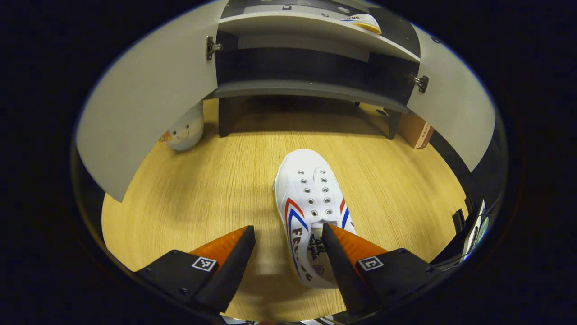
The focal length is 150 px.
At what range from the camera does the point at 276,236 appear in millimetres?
174

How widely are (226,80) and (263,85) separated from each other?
127 millimetres

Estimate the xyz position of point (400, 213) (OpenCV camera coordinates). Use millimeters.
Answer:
(209, 105, 192)

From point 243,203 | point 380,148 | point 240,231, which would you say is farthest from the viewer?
point 380,148

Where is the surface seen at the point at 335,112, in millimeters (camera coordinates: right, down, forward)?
(154, -192, 432)

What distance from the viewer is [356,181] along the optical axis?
243 mm

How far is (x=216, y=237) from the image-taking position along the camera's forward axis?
159 millimetres

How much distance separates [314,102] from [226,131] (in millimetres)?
334

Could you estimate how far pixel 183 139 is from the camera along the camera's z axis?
250 millimetres

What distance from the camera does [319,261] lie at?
11.3 centimetres

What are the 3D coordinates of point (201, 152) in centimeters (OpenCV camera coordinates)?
(-19.1, -2.9, 27.4)

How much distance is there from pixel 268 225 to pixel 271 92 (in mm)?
248

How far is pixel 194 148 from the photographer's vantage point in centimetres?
28.1

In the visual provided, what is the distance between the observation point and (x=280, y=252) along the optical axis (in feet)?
0.519

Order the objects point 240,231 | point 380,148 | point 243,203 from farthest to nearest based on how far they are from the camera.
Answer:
point 380,148
point 243,203
point 240,231

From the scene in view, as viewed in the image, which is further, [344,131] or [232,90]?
[344,131]

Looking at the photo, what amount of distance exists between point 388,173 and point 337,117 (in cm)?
24.8

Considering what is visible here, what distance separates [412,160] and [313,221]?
14.54 inches

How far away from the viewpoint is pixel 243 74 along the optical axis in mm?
329

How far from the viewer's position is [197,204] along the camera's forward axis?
0.631ft

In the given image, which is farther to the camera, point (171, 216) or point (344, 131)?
point (344, 131)

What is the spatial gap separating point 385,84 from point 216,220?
598 mm

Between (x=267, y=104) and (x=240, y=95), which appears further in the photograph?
(x=267, y=104)
